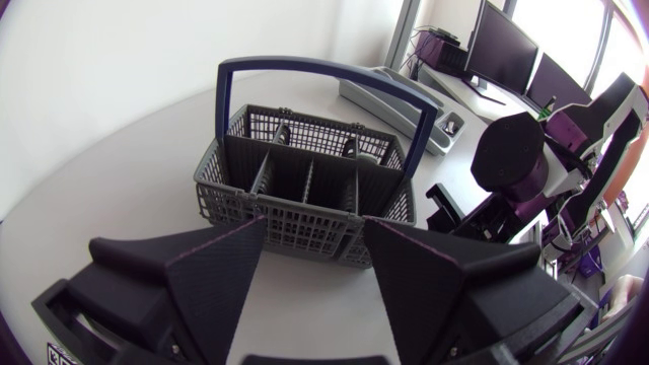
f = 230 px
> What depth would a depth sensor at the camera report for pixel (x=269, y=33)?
about 619 millimetres
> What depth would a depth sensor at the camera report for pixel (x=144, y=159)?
about 347 millimetres
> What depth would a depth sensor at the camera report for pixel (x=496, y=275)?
about 40 millimetres
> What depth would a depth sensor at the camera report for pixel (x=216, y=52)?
about 524 millimetres
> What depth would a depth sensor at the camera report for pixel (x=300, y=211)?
about 200 millimetres
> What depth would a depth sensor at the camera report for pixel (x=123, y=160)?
about 333 millimetres
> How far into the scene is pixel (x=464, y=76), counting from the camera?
about 1182 millimetres
